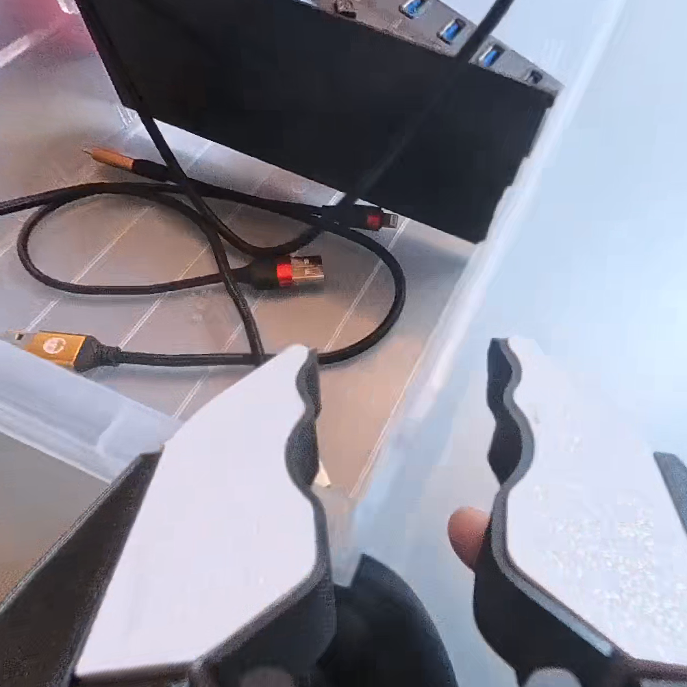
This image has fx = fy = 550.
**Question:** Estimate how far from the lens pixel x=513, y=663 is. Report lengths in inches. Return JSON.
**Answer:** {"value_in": 2.7}

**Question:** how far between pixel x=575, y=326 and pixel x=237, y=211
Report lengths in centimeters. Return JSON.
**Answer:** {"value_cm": 15.6}

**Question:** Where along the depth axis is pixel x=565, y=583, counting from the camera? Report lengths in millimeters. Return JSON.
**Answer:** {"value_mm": 65}

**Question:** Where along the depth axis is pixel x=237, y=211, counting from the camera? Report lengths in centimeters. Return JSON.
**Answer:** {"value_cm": 25.9}

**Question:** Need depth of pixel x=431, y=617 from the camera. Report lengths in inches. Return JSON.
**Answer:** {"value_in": 6.4}

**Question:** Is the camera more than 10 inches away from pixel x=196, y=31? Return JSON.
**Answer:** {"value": false}

